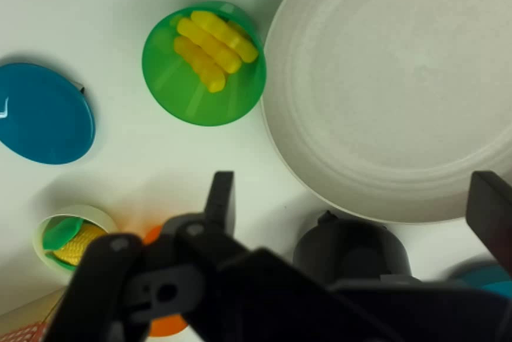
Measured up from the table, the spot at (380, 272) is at 75 millimetres.
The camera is 327 millimetres above the table.
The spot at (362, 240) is 39 millimetres above the table.
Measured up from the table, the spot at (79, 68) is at 0 millimetres.
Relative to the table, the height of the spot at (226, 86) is 53 millimetres.
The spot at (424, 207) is 26 millimetres above the table.
